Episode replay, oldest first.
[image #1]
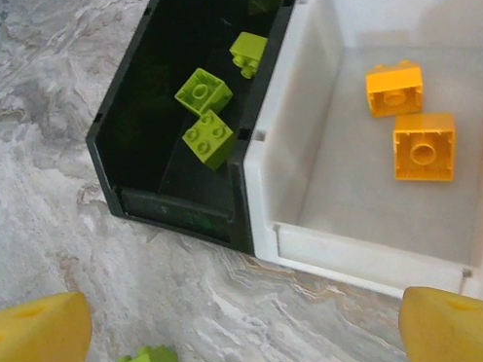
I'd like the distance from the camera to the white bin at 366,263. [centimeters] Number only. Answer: 19.1
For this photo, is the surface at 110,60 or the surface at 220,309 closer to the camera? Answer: surface at 220,309
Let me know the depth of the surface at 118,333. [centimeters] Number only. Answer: 28.1
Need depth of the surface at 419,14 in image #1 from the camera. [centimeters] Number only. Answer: 23.0
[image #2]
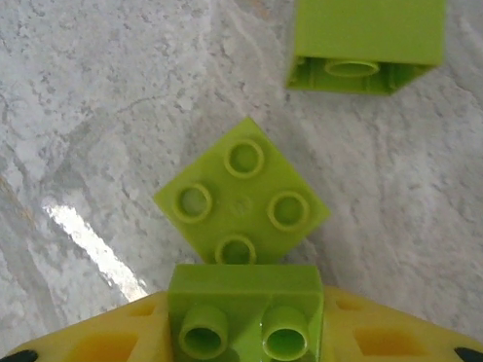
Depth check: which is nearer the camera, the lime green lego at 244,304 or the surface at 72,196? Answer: lime green lego at 244,304
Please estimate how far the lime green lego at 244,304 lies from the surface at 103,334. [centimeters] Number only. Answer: 2.7
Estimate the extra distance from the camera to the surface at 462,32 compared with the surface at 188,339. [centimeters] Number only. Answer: 3.1
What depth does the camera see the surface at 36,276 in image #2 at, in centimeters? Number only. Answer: 11.4
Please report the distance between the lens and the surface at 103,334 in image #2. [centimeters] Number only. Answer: 7.2
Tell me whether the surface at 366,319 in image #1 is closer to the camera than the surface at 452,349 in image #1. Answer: No
